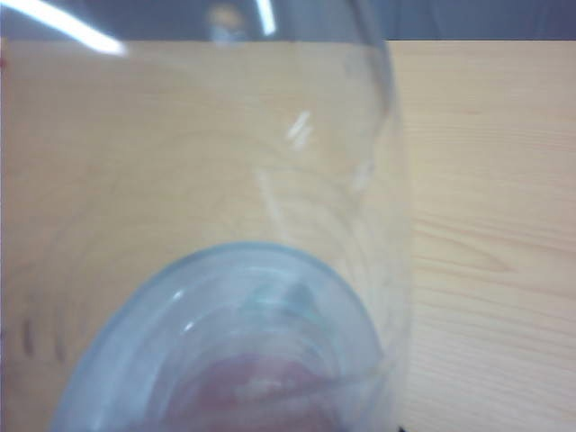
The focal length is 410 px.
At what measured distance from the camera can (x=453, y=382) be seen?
0.195 meters

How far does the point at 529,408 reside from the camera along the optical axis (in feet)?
0.594

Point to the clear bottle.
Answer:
[226,226]

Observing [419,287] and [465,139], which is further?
[465,139]

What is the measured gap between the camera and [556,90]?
1.276 feet

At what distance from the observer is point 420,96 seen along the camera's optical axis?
0.418m

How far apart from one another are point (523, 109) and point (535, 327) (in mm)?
238

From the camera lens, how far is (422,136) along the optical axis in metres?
0.361

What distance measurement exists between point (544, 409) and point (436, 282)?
8.1 cm

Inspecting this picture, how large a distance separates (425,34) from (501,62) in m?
1.352

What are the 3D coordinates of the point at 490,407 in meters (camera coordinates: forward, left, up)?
(0.184, -0.088, -0.086)

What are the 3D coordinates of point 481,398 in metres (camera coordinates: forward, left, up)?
(0.187, -0.086, -0.084)

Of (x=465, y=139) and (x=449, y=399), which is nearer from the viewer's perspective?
(x=449, y=399)

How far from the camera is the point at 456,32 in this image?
1.593m

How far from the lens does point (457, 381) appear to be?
0.195 m

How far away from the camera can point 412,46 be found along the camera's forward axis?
0.524m

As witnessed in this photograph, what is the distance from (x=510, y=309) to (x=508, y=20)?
162.3 cm
